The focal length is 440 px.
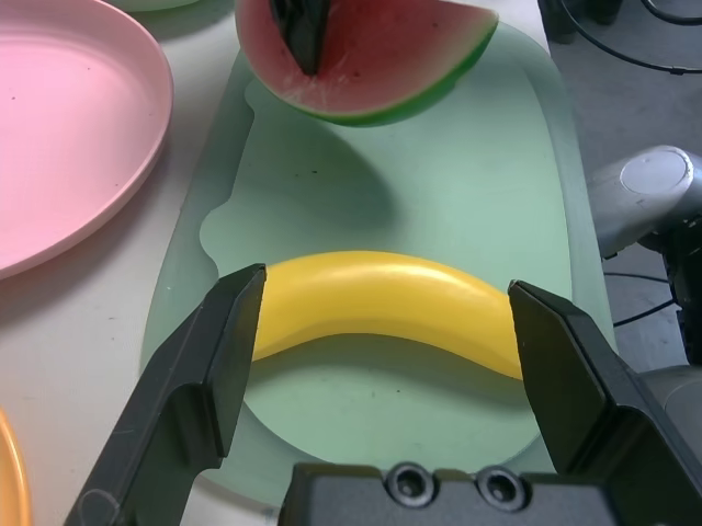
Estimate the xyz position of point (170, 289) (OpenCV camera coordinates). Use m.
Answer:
(-0.085, 0.012, 0.206)

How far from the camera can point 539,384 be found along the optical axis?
10.4 cm

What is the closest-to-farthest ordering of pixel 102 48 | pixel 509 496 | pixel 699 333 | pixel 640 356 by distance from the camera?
pixel 509 496
pixel 102 48
pixel 699 333
pixel 640 356

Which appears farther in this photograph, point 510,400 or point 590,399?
point 510,400

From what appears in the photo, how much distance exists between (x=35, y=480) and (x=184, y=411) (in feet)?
0.45

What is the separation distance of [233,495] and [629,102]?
142.9 centimetres

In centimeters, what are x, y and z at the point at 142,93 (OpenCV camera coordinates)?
(-11.9, -9.8, 24.7)

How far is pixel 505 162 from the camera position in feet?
0.83

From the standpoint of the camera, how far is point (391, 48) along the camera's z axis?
0.607 ft

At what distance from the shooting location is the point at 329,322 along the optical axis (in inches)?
6.89

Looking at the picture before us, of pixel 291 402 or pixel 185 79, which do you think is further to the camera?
pixel 185 79

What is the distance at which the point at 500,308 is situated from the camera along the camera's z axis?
17.3cm

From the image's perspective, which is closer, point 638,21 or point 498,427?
point 498,427

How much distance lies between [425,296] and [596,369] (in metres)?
0.09

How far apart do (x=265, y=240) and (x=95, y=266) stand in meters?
0.08

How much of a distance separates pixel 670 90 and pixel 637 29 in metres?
0.28

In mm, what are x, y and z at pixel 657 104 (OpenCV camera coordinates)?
(857, -448, 1199)

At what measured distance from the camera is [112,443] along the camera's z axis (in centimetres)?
6.8

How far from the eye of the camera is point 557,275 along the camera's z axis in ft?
0.72

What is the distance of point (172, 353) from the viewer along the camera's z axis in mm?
85

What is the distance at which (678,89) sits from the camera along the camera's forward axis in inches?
48.34

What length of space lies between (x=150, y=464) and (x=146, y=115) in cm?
22.2

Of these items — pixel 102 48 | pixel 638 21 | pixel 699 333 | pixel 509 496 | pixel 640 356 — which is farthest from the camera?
pixel 638 21
